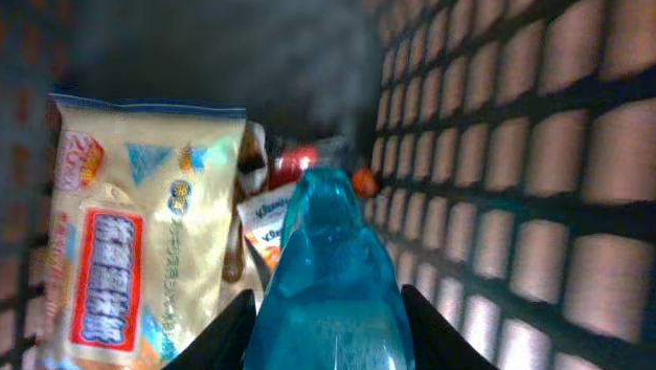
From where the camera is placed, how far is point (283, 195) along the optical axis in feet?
0.780

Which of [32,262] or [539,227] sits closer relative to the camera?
[539,227]

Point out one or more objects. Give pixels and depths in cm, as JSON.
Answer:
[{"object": "yellow snack packet", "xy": [132, 227], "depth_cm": 21.0}]

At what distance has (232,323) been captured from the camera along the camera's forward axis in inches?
2.99

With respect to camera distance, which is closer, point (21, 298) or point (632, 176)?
point (632, 176)

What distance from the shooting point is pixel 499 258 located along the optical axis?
0.131 meters

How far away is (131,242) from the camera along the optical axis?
20.9 centimetres

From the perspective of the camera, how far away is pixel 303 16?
0.272m

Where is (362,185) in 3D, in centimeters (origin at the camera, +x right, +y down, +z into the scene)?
(2.5, 0.0, 24.4)

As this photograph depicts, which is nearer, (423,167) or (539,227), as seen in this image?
(539,227)

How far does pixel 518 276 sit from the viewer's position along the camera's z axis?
0.396 feet

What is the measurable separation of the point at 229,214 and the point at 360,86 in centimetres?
14.6

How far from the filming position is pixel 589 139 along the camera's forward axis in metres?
0.099

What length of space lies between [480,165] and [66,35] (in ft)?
0.943

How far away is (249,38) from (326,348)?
0.843 ft

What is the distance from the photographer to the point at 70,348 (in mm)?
210

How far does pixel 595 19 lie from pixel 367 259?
0.100 metres

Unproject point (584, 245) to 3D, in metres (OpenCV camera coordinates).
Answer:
(0.075, 0.018, 0.098)
